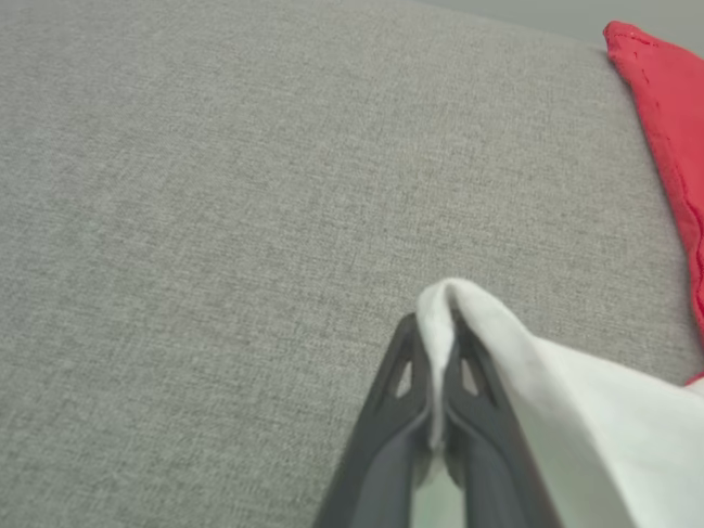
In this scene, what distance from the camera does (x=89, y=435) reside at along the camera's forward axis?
0.442 ft

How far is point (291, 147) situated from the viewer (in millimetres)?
214

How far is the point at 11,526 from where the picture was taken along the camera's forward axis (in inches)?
4.77

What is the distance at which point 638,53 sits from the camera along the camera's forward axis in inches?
11.74

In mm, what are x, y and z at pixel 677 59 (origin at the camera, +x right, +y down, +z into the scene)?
(196, -125, 303)

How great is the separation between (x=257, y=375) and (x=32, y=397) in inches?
2.20

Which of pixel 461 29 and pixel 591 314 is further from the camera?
pixel 461 29

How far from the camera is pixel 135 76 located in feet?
0.81

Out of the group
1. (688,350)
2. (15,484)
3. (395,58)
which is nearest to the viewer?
(15,484)

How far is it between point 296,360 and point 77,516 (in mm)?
62

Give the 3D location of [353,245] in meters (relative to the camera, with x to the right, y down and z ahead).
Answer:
(0.001, -0.006, 0.180)

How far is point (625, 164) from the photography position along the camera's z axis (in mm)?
224

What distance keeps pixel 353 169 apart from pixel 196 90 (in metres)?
0.08

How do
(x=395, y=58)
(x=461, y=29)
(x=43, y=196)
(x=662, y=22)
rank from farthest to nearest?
(x=662, y=22)
(x=461, y=29)
(x=395, y=58)
(x=43, y=196)

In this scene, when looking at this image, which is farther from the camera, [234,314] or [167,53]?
[167,53]

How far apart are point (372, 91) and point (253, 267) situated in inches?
4.67

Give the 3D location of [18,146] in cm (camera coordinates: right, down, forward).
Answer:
(-12.2, -4.3, 20.9)

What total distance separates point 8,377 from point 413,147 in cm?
15.7

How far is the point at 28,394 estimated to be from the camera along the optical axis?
14.1cm

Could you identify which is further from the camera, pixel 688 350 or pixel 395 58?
pixel 395 58

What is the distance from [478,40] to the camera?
12.14 inches

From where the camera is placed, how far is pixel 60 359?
14.8 cm

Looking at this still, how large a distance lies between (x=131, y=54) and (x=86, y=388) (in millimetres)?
180
